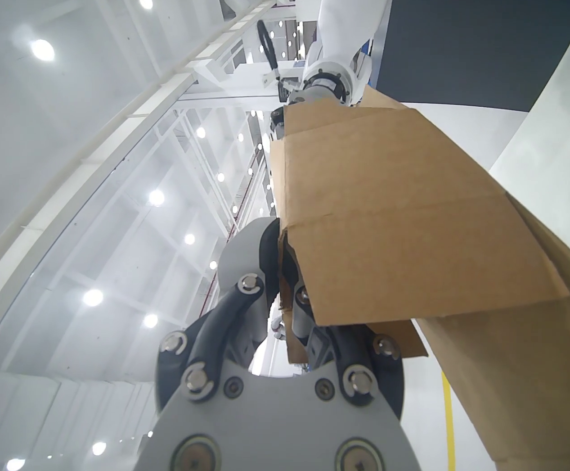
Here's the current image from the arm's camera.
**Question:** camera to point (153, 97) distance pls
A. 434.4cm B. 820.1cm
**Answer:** A

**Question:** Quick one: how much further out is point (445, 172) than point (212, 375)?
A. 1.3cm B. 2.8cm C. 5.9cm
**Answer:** B

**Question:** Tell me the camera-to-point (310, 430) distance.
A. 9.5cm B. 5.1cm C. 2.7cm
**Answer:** B

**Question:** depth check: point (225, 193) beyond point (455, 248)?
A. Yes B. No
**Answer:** A

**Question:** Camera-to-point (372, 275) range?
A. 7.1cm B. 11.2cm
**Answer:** A

